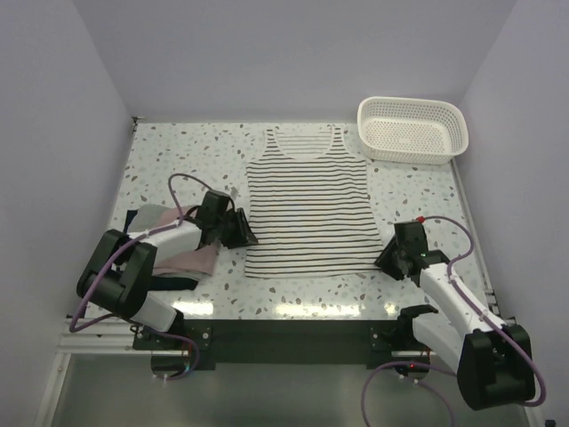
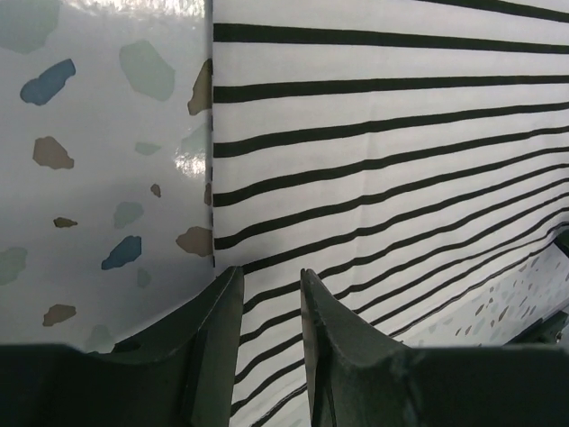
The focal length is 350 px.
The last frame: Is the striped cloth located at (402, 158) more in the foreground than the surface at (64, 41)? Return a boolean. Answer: False
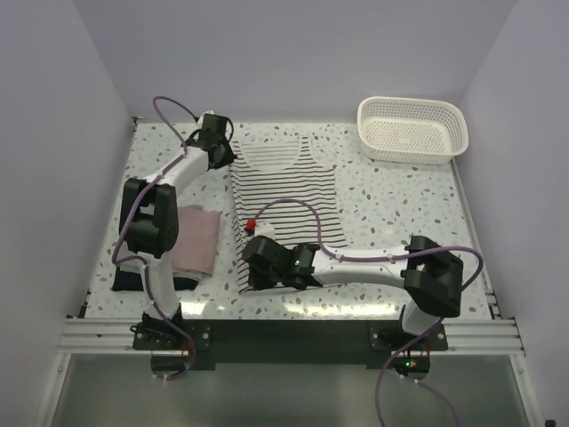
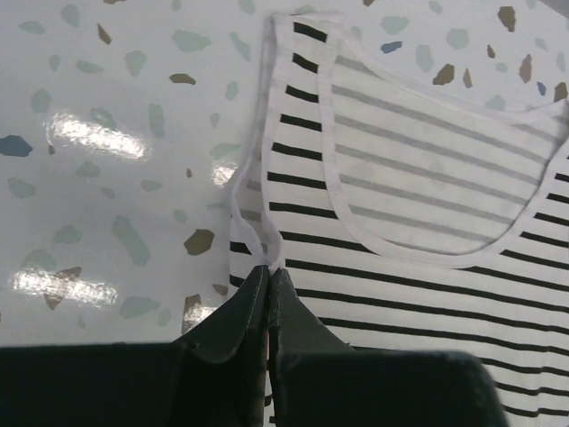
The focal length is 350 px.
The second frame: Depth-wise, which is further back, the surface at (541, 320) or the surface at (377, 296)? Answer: The surface at (541, 320).
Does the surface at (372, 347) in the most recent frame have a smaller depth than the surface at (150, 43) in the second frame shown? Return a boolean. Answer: False
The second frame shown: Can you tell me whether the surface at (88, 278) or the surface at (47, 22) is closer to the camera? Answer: The surface at (47, 22).
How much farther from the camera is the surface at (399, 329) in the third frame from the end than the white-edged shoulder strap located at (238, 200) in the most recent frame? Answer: 40 mm.
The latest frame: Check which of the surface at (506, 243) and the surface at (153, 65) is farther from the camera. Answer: The surface at (506, 243).
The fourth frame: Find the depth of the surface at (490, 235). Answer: 267 mm.
